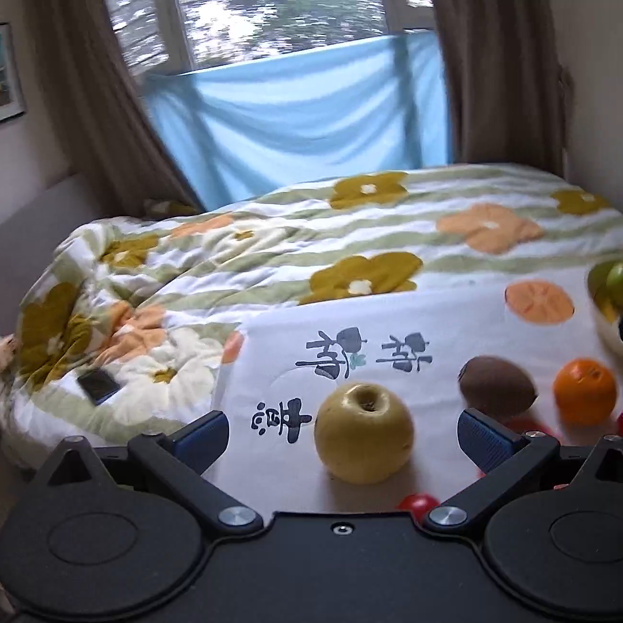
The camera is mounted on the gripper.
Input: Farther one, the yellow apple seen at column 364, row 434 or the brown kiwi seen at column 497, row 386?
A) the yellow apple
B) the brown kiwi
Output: B
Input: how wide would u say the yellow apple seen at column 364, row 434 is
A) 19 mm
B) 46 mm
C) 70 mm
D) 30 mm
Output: C
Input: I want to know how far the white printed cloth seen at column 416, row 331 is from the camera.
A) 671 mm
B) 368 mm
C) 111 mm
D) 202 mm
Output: B
